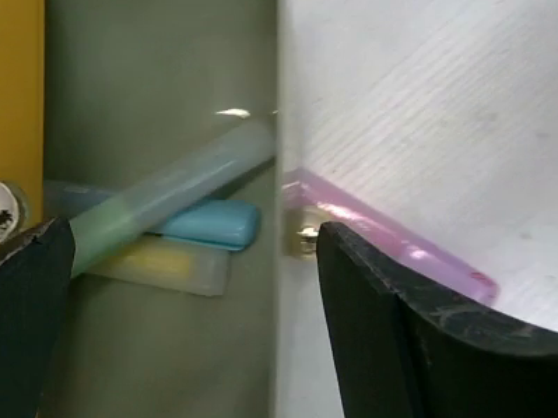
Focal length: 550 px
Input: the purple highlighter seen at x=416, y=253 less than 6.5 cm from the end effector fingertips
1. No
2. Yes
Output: 1
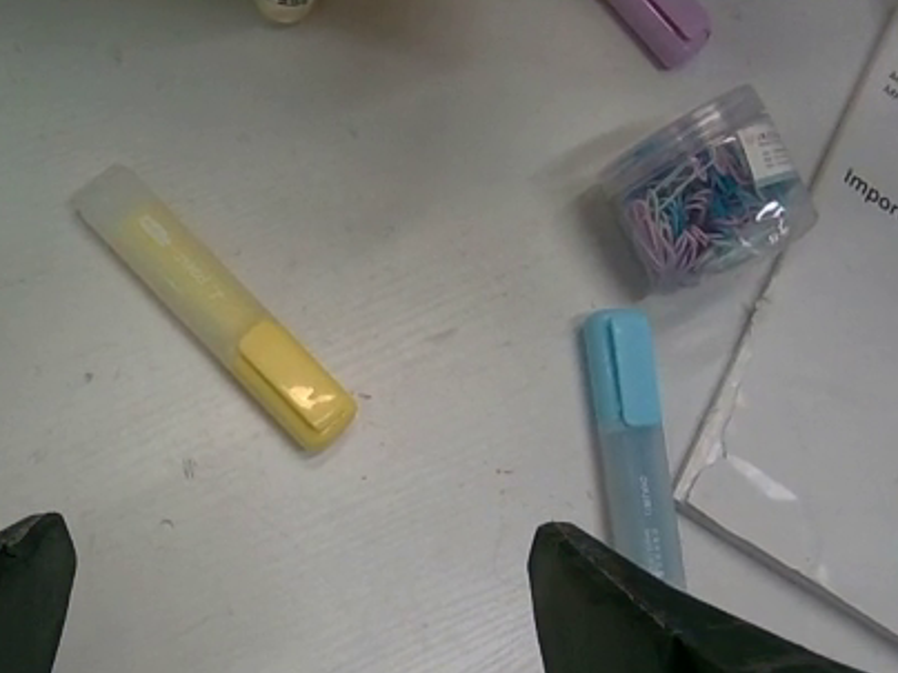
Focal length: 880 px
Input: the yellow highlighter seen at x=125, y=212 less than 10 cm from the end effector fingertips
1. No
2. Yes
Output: 1
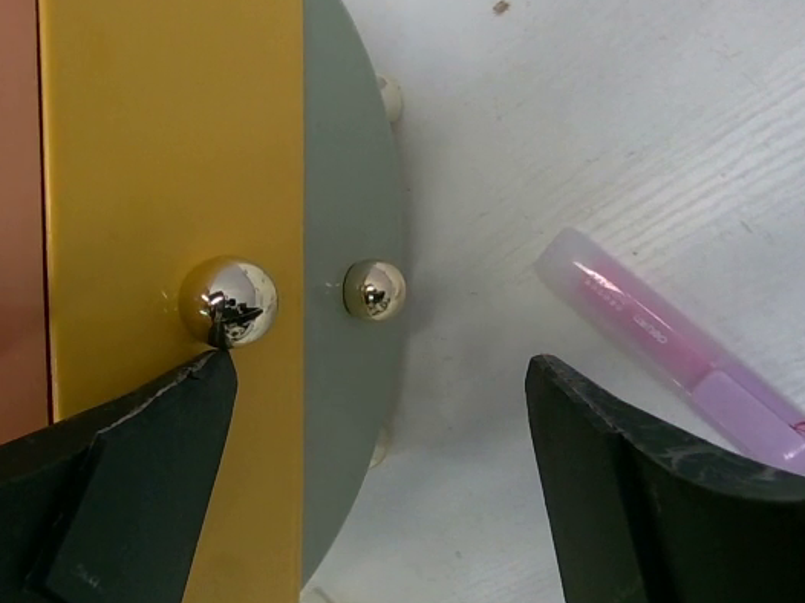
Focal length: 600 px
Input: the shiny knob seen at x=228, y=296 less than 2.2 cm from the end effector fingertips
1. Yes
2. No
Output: 2
